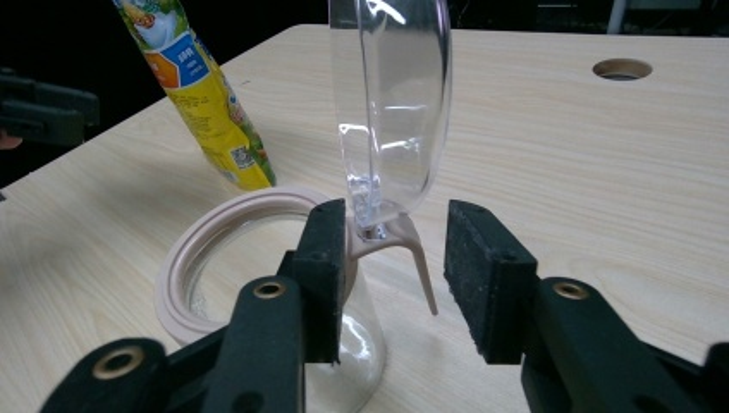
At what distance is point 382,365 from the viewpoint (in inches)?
7.80

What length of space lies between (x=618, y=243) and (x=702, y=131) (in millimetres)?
141

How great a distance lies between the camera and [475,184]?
0.944 feet

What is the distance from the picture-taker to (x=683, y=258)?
0.690ft

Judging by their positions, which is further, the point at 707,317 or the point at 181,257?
the point at 707,317

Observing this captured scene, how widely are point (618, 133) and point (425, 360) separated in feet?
0.800

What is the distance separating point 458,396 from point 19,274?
368mm

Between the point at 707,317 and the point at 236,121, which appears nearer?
the point at 707,317

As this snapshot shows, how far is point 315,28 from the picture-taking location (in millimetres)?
654

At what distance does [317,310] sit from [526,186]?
0.243 meters

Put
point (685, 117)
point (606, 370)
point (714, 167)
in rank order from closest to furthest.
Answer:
point (606, 370) → point (714, 167) → point (685, 117)

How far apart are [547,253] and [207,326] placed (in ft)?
0.661

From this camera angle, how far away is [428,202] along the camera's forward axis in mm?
283

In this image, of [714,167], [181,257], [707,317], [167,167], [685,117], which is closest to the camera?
[181,257]

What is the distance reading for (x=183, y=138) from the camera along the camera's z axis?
44.2 cm

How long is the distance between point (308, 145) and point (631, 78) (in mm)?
332

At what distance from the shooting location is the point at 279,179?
34.1 cm

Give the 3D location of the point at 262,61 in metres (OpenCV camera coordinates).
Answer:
(-0.160, -0.227, 0.585)

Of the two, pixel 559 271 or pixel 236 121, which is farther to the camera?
pixel 236 121

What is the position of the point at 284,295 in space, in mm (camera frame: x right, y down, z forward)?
(-14, 16, 66)

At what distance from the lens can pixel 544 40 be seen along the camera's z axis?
17.64 inches

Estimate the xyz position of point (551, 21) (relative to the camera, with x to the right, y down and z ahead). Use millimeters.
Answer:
(940, -927, 1864)

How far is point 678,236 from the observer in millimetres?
221
